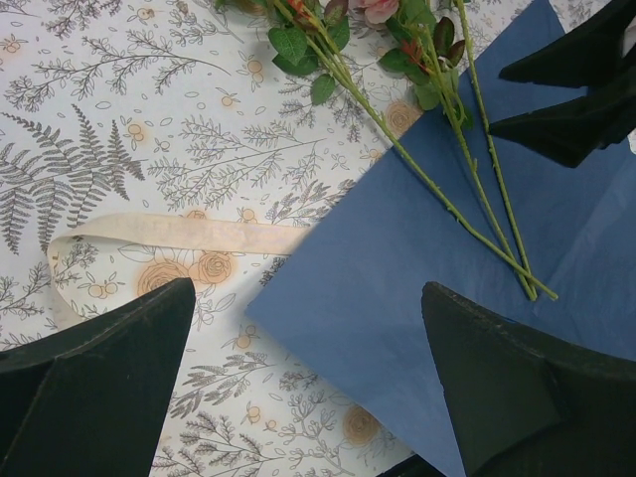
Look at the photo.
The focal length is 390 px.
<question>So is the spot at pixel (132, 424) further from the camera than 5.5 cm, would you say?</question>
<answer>yes</answer>
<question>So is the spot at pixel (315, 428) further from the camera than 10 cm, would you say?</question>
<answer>yes</answer>
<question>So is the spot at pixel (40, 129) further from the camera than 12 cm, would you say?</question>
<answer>yes</answer>
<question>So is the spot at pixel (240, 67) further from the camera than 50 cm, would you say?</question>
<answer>no</answer>
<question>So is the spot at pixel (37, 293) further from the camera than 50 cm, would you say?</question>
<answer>no</answer>
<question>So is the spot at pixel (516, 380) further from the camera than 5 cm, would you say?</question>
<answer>yes</answer>
